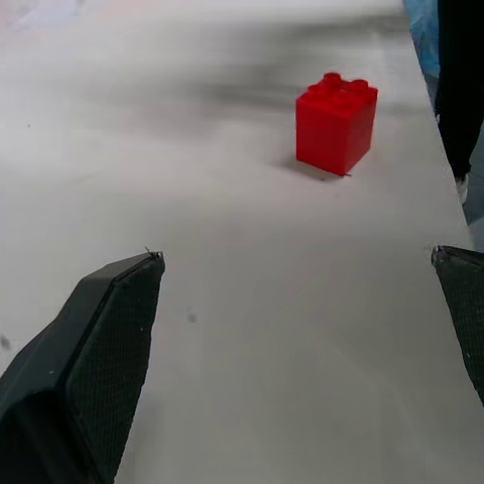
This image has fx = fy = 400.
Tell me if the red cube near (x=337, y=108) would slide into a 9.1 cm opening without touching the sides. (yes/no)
yes
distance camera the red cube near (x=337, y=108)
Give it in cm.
20.0 cm
